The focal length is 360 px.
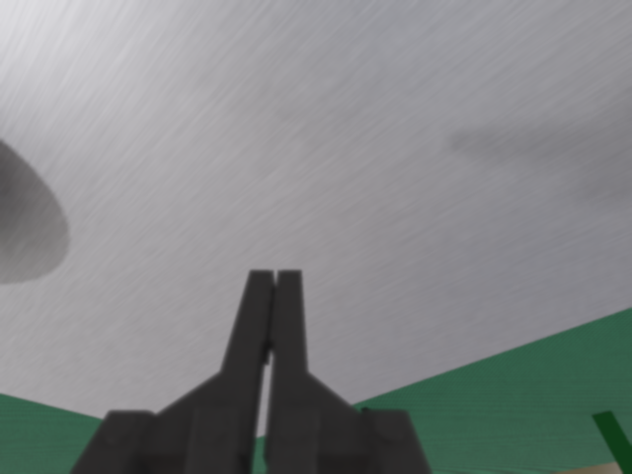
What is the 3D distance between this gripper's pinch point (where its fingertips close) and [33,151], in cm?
13.8

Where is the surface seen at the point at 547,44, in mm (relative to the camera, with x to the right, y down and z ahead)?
(83, -68, 128)

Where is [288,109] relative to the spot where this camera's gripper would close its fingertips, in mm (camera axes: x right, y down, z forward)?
(-1, -62, 53)

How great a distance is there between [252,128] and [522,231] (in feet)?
0.495

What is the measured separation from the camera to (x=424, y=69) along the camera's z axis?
0.436 ft

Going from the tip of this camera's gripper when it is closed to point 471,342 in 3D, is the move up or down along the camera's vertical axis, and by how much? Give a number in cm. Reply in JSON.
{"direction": "down", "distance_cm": 6.9}

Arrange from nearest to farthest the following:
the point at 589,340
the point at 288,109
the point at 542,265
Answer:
the point at 288,109 → the point at 542,265 → the point at 589,340

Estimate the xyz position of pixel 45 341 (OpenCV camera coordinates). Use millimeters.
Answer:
(-198, 77, 263)

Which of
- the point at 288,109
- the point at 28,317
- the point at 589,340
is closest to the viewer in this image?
the point at 288,109

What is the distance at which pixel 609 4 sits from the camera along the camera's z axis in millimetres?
119

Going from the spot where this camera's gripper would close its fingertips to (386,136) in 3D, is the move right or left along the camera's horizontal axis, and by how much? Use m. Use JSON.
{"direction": "right", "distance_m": 0.040}

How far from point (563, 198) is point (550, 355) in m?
1.910

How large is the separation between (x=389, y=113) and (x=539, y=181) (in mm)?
84

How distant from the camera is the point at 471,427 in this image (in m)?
2.396

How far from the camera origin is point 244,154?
157 millimetres

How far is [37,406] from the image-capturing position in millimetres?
2009

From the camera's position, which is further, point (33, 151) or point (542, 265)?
point (542, 265)

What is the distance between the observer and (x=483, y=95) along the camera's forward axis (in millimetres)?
140

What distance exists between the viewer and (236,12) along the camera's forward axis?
0.390ft

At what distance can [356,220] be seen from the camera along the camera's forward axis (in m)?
0.185

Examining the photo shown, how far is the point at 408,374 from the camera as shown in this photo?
314 millimetres

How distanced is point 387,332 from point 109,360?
221 millimetres

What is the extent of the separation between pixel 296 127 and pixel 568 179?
0.427 feet

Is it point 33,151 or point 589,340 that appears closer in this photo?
point 33,151

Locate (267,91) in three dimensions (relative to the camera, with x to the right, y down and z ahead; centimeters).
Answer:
(-1.9, -5.6, 13.7)
